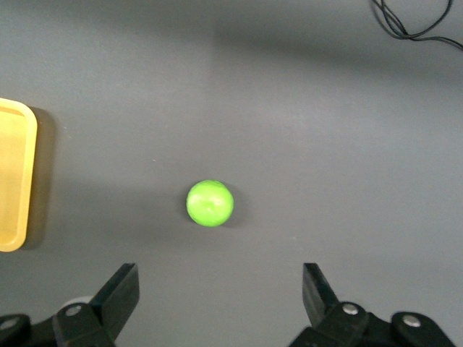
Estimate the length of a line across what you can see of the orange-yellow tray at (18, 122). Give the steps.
True span ~ 25.3 cm
Endpoints: (18, 103), (18, 248)
Apparent span = 248 - 103 = 145 px
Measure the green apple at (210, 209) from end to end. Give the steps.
True span ~ 7.3 cm
Endpoints: (210, 180), (210, 226)
Apparent span = 226 - 180 = 46 px
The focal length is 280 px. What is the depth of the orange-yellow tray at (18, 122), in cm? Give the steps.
Distance = focal length * true span / apparent span = 280 * 25.3 / 145 = 48.9 cm
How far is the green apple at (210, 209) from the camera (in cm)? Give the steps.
Distance = focal length * true span / apparent span = 280 * 7.3 / 46 = 44.4 cm
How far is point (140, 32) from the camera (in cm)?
46.3
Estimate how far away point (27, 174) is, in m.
0.48
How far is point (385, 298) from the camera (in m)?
0.53
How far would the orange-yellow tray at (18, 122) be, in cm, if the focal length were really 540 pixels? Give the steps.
Distance = focal length * true span / apparent span = 540 * 25.3 / 145 = 94.2 cm
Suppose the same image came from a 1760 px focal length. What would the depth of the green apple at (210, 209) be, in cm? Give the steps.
Distance = focal length * true span / apparent span = 1760 * 7.3 / 46 = 279.3 cm
